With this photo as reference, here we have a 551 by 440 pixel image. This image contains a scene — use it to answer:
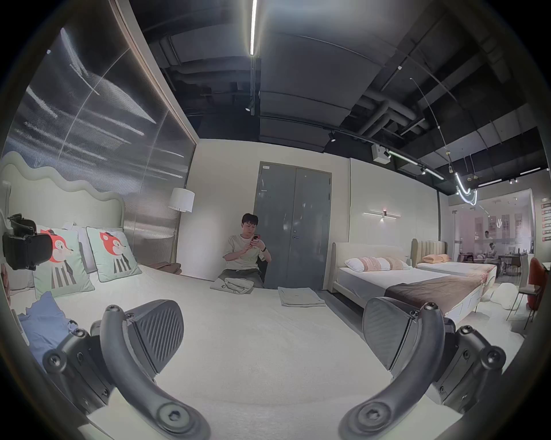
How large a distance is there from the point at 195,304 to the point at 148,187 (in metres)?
1.79

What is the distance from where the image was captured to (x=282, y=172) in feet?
9.89

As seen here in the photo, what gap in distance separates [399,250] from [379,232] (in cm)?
68.1

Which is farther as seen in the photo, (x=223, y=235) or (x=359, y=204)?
(x=359, y=204)

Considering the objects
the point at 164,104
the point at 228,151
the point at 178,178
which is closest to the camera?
the point at 164,104

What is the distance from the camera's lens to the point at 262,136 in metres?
2.89

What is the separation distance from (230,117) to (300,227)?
2.81 metres

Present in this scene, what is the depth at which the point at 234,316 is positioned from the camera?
72.4cm

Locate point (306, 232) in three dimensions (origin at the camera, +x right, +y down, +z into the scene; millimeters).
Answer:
(570, 211, 2960)

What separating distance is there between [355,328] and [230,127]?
402.2 cm

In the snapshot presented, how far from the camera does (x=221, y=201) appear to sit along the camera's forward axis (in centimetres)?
284.3

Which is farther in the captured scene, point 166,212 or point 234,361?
point 166,212

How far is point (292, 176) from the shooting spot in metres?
3.03

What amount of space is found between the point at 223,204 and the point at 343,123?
317.5cm

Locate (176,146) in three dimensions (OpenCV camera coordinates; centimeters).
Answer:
(-164.8, -124.0, 219.3)

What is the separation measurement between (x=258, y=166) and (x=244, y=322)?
276.4 cm

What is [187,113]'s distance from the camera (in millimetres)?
2967

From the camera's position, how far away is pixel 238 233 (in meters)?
2.82

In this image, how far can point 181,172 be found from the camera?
2.58 m

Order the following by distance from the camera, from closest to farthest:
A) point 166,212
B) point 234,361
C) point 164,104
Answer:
1. point 234,361
2. point 164,104
3. point 166,212

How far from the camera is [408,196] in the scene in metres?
3.26

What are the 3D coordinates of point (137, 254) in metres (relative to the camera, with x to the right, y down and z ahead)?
(-1.713, 0.411, 1.513)

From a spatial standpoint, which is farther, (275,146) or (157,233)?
(275,146)
